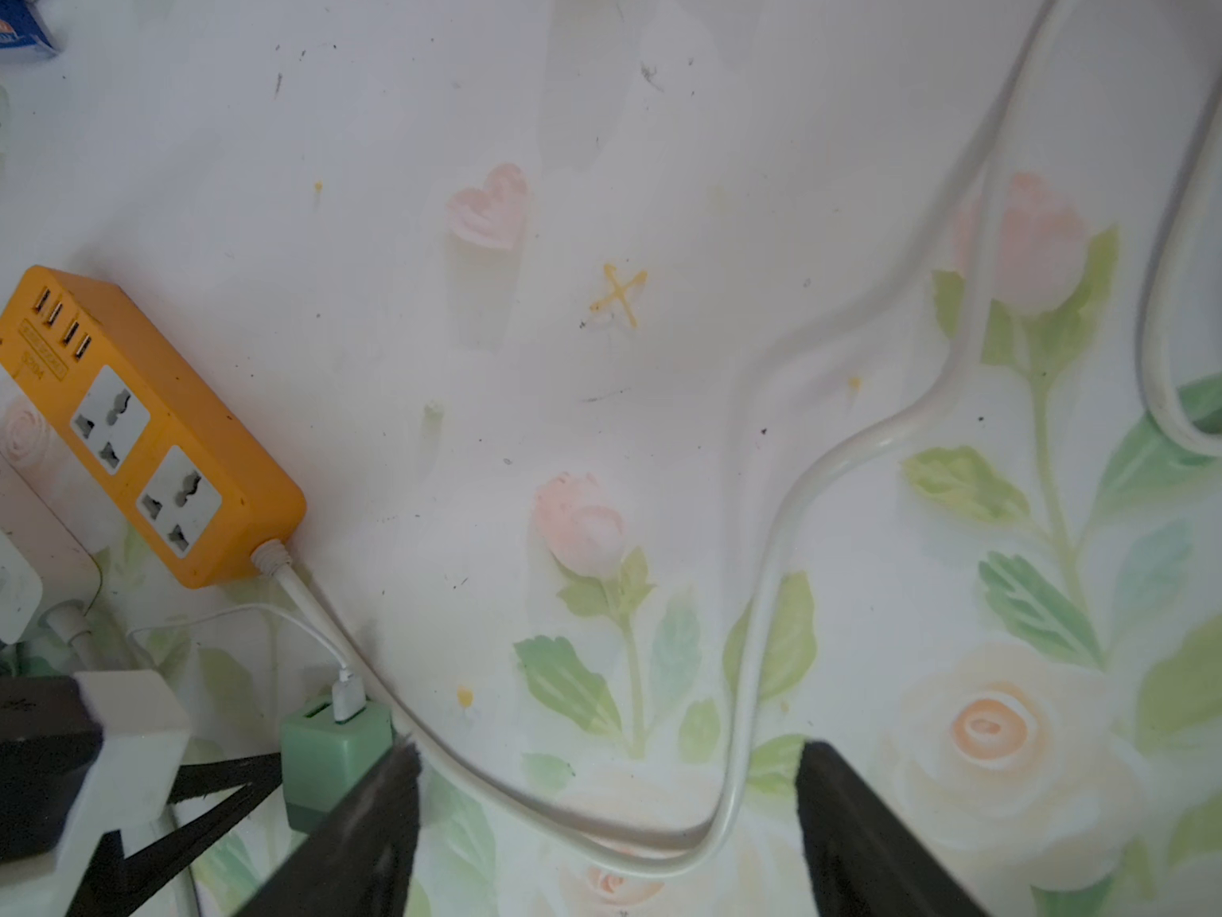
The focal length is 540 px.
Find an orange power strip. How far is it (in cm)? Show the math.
Position in the image: (137, 414)
Endpoints: (18, 286), (253, 550)
Apparent span = sqrt((253 - 18)^2 + (550 - 286)^2) = 353 px
Actual span: about 16.5 cm
Depth = focal length * actual span / apparent span = 540 * 16.5 / 353 = 25.2 cm
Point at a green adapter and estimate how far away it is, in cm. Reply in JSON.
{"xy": [332, 752], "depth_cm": 21.6}
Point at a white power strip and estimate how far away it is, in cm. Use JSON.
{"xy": [20, 567], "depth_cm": 25.9}
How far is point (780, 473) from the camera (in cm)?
20.8
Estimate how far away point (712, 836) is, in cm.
21.5
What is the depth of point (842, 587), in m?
0.205
